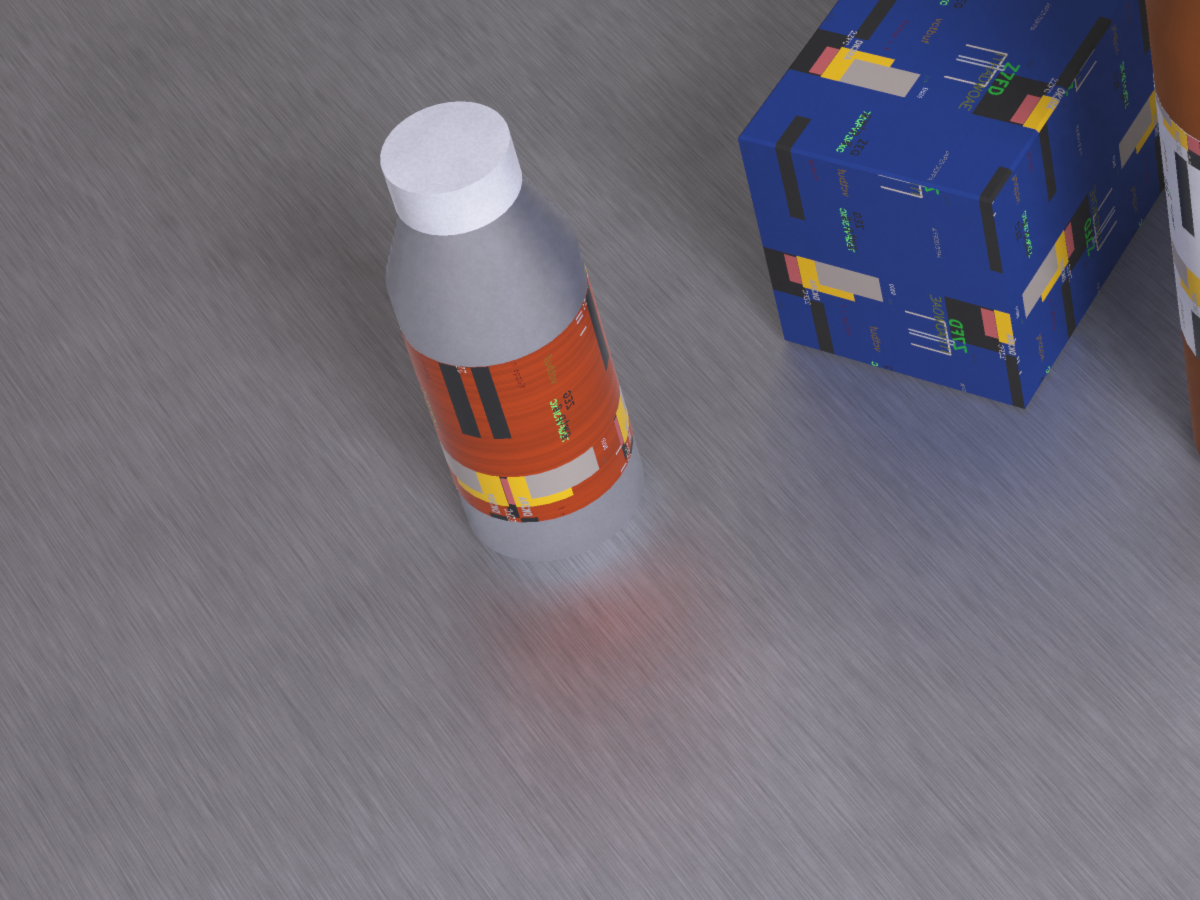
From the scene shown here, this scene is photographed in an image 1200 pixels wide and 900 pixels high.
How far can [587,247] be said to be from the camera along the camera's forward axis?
91.4cm

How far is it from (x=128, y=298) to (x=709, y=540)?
19.5 cm

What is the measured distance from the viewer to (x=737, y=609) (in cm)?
82.1

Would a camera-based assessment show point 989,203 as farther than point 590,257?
No

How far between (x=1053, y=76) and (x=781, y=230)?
3.03 inches

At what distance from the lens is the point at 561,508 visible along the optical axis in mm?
829

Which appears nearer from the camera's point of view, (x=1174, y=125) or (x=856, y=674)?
(x=1174, y=125)

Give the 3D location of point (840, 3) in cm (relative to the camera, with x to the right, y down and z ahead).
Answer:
(5.9, -11.0, 84.8)

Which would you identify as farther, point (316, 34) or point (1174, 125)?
point (316, 34)

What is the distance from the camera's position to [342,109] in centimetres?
97.1

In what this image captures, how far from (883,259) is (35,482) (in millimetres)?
233

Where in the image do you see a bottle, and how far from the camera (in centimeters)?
[506,339], 78.6 centimeters

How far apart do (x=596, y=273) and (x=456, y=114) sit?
13.5cm

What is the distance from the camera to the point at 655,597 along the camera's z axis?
2.717ft

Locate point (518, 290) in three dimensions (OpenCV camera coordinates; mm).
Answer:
(-19, -36, 781)

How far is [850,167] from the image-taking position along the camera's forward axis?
80.9 cm

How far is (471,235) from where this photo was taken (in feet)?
2.536

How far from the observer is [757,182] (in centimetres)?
83.3
